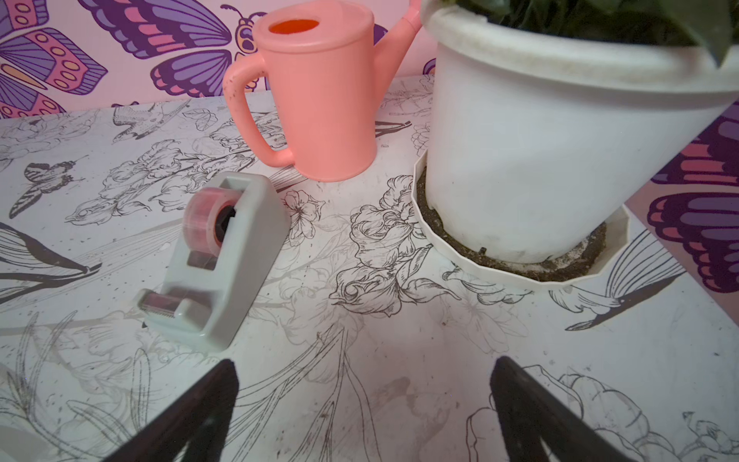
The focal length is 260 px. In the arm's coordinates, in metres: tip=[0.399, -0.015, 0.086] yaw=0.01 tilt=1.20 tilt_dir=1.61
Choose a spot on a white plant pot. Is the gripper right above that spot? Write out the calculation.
White plant pot: pixel (540, 160)
Where the gripper would land: (372, 412)
Offset right in the image ≈ 0.087 m
Offset up in the image ≈ 0.081 m
Image right, in the arm's axes = (cos(yaw), sin(yaw)) = (cos(0.01), sin(0.01)) = (1.000, 0.010)
Image up, in the arm's axes = (-sin(yaw), cos(yaw)) = (-0.010, 1.000)
Move = offset right × image right + offset up × image up = 0.087 × (1.000, 0.010) + 0.081 × (-0.010, 1.000) = (0.086, 0.082) m
New position = tip + move = (0.399, -0.015) + (0.086, 0.082) = (0.485, 0.067) m
Length of the move = √(0.086² + 0.082²) = 0.119 m
Lined up (within 0.02 m)? 0.119 ≥ 0.02, so no
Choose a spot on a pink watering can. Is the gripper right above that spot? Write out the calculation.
Pink watering can: pixel (320, 92)
Where the gripper would land: (372, 412)
Offset right in the image ≈ -0.035 m
Offset up in the image ≈ 0.183 m
Image right, in the arm's axes = (cos(yaw), sin(yaw)) = (cos(0.01), sin(0.01)) = (1.000, 0.010)
Image up, in the arm's axes = (-sin(yaw), cos(yaw)) = (-0.010, 1.000)
Move = offset right × image right + offset up × image up = -0.035 × (1.000, 0.010) + 0.183 × (-0.010, 1.000) = (-0.037, 0.183) m
New position = tip + move = (0.399, -0.015) + (-0.037, 0.183) = (0.362, 0.168) m
Length of the move = √((-0.037)² + 0.183²) = 0.187 m
Lined up (within 0.02 m)? 0.187 ≥ 0.02, so no
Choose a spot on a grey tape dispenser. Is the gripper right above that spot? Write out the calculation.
Grey tape dispenser: pixel (223, 259)
Where the gripper would land: (372, 412)
Offset right in the image ≈ -0.096 m
Offset up in the image ≈ 0.073 m
Image right, in the arm's axes = (cos(yaw), sin(yaw)) = (cos(0.01), sin(0.01)) = (1.000, 0.010)
Image up, in the arm's axes = (-sin(yaw), cos(yaw)) = (-0.010, 1.000)
Move = offset right × image right + offset up × image up = -0.096 × (1.000, 0.010) + 0.073 × (-0.010, 1.000) = (-0.097, 0.072) m
New position = tip + move = (0.399, -0.015) + (-0.097, 0.072) = (0.302, 0.057) m
Length of the move = √((-0.097)² + 0.072²) = 0.121 m
Lined up (within 0.02 m)? 0.121 ≥ 0.02, so no
